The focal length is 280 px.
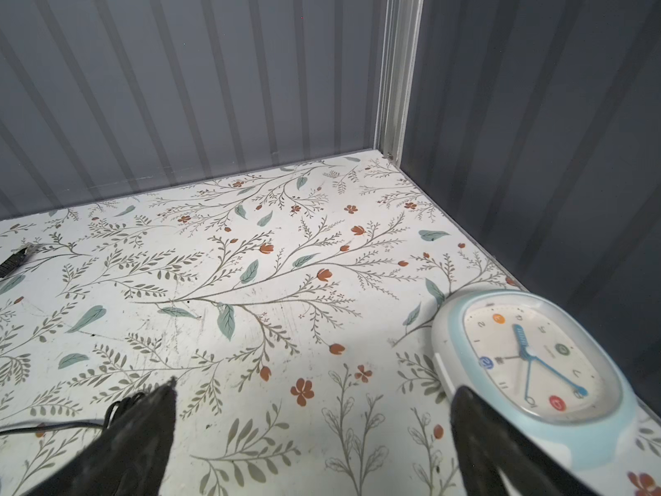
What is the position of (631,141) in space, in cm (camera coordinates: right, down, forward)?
(20.8, -7.0, 20.6)

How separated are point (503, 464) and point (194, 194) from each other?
41.1 cm

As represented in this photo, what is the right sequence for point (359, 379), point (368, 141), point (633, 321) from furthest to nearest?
point (368, 141) > point (633, 321) > point (359, 379)

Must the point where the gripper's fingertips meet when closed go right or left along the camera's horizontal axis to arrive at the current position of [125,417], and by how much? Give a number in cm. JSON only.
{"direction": "left", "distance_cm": 4.9}

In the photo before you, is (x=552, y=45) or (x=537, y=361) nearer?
(x=537, y=361)

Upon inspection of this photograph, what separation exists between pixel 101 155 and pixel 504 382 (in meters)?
0.518

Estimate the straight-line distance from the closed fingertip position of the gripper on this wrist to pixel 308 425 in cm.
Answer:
11.0

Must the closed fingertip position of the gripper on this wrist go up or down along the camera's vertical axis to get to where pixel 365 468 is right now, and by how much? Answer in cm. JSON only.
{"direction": "down", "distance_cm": 7.4}

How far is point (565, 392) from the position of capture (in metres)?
0.161

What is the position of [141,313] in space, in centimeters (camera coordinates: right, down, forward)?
(-17.4, 5.6, 24.7)

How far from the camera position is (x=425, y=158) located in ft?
1.424

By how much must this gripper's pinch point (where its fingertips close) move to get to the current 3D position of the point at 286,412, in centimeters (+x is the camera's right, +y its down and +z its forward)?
(-2.4, 5.7, 9.5)

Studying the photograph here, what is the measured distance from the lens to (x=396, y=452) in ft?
0.578

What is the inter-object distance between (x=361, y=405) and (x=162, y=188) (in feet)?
1.362

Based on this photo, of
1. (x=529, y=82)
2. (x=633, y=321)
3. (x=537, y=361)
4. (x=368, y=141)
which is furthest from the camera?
(x=368, y=141)

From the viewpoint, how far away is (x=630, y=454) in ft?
0.577

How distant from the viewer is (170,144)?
40.1cm

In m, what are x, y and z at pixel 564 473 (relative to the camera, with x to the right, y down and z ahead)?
(0.053, 0.048, 0.068)

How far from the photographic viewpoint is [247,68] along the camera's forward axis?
14.80 inches

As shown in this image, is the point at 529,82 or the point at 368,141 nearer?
the point at 529,82

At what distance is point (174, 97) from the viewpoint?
368 millimetres

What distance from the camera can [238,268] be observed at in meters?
0.284

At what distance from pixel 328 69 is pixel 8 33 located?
1.234 feet

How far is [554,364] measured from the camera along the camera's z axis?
172 mm

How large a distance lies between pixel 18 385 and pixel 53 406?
0.042 metres

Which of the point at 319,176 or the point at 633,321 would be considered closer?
the point at 633,321

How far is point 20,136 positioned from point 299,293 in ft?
1.381
